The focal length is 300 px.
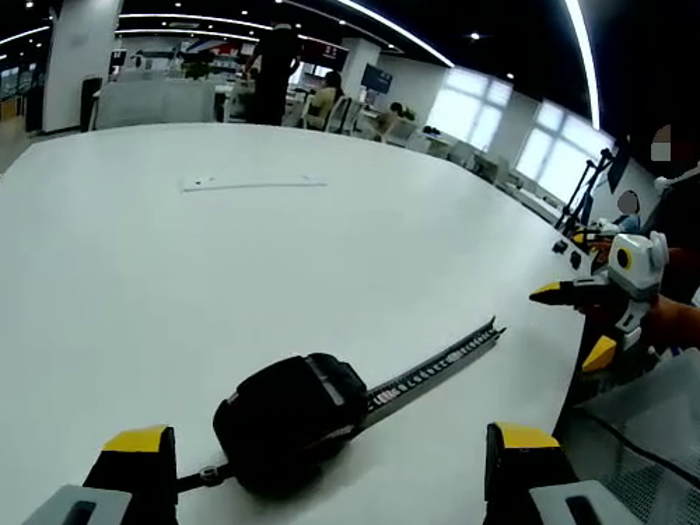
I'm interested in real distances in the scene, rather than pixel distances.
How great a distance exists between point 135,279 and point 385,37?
691.6cm

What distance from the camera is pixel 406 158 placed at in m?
1.069

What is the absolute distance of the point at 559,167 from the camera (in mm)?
4131

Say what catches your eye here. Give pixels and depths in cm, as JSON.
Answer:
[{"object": "black tape measure", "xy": [293, 420], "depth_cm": 11.7}]

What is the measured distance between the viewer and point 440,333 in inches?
12.06

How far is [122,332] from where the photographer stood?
0.188 metres

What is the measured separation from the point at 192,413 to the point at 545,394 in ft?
1.179

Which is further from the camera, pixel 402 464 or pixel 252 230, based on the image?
pixel 252 230

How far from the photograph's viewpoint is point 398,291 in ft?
1.137

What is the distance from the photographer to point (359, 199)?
55.9 centimetres

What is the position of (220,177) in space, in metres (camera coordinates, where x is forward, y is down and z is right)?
(0.475, -0.154, -0.228)

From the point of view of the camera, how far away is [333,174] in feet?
2.113

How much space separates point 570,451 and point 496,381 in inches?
5.11

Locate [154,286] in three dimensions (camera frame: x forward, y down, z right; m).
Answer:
(0.240, 0.020, -0.188)

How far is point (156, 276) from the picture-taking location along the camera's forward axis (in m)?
0.250

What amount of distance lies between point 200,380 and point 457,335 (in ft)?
0.866

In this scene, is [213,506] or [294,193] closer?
[213,506]
